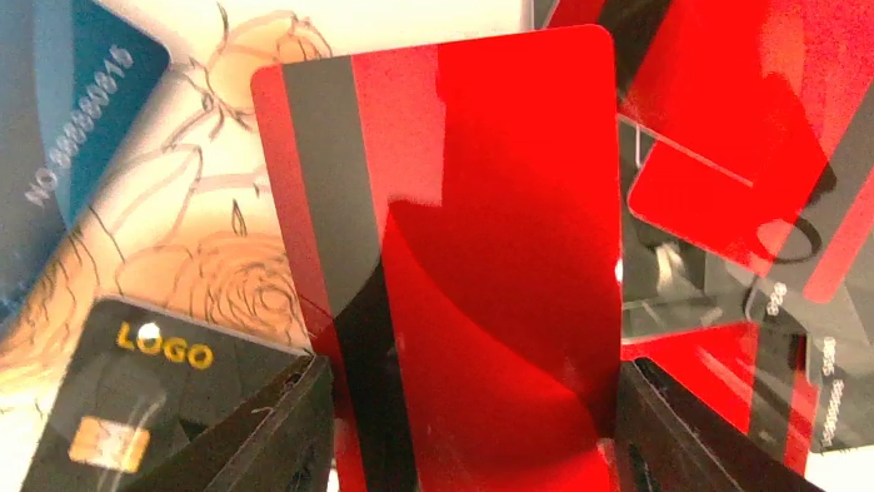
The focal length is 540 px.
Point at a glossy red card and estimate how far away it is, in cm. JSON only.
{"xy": [442, 147], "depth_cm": 7.8}
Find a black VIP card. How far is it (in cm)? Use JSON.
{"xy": [163, 373], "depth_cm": 9.3}
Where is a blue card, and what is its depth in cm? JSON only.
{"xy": [48, 71], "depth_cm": 7.6}
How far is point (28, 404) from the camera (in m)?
0.09
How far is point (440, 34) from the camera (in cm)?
8.8
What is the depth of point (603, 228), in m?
0.08
